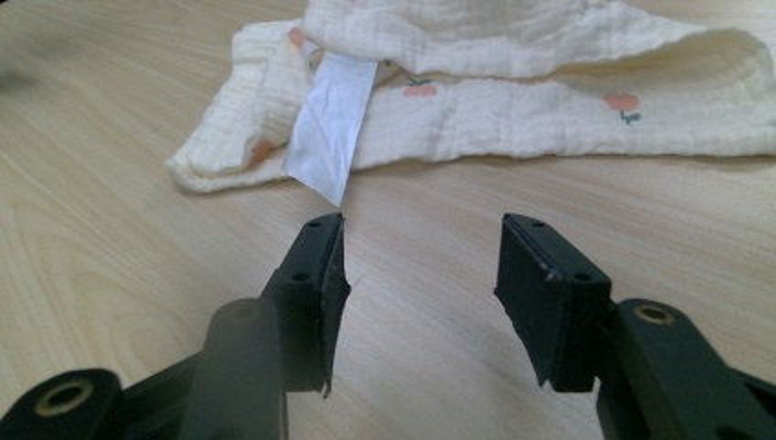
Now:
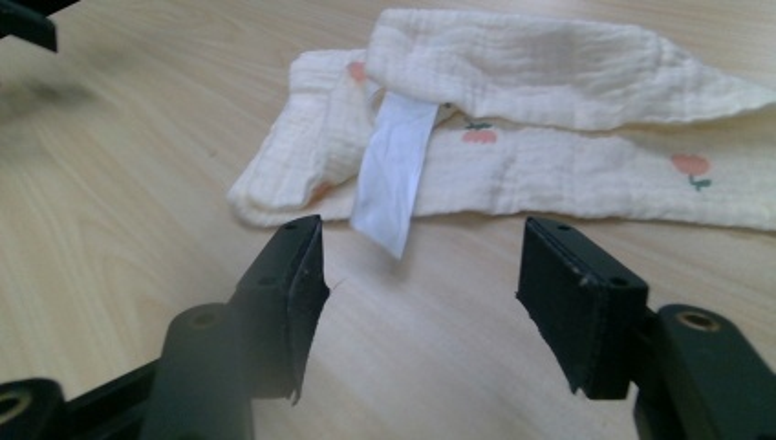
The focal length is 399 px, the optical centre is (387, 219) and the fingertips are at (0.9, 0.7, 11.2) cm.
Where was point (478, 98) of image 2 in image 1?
[418, 55]
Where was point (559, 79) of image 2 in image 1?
[495, 30]
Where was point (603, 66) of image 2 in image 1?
[534, 13]
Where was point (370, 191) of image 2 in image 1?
[306, 141]
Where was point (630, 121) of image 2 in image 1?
[562, 64]
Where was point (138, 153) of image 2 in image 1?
[77, 133]
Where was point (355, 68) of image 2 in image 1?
[296, 34]
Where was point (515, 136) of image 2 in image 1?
[455, 88]
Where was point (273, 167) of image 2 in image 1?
[214, 134]
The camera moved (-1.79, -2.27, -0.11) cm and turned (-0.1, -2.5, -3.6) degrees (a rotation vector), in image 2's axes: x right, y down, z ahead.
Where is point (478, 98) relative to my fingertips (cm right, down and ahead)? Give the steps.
In image 1: (418, 55)
Lens distortion: small
Corrected for the turn = (418, 55) rotated by (0.1, 2.5, 3.6) degrees = (446, 56)
Disparity in y = 56 - 98 = -42 px
Pixels from centre = 56 - 219 = -163 px
Depth = (focal length × move down - pixels from centre × move ahead) / disparity = (399 × (-2.27) - (-163) × (-0.11)) / (-42) = (-905.73 - 17.93) / (-42) = -923.66 / (-42) = 22.0 cm
Right of the camera = (x - centre x) × depth / focal length = (478 - 387) × 22.0 / 399 = 5.0 cm
Down from the camera = (y - centre y) × depth / focal length = (98 - 219) × 22.0 / 399 = -6.7 cm
Offset = (right, down, depth) - fingertips = (5.0, -6.7, 22.0) - (0.9, 0.7, 11.2) = (4.1, -7.4, 10.8) cm
Between the fingers? no
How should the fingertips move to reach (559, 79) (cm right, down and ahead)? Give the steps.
In image 1: (495, 30)
Lens distortion: small
Corrected for the turn = (495, 30) rotated by (0.1, 2.5, 3.6) degrees = (526, 34)
Disparity in y = 34 - 79 = -45 px
Pixels from centre = 34 - 219 = -185 px
Depth = (focal length × move down - pixels from centre × move ahead) / disparity = (399 × (-2.27) - (-185) × (-0.11)) / (-45) = (-905.73 - 20.35) / (-45) = -926.08 / (-45) = 20.6 cm
Right of the camera = (x - centre x) × depth / focal length = (559 - 387) × 20.6 / 399 = 8.9 cm
Down from the camera = (y - centre y) × depth / focal length = (79 - 219) × 20.6 / 399 = -7.2 cm
Offset = (right, down, depth) - fingertips = (8.9, -7.2, 20.6) - (0.9, 0.7, 11.2) = (8.0, -7.9, 9.4) cm
Between the fingers? no
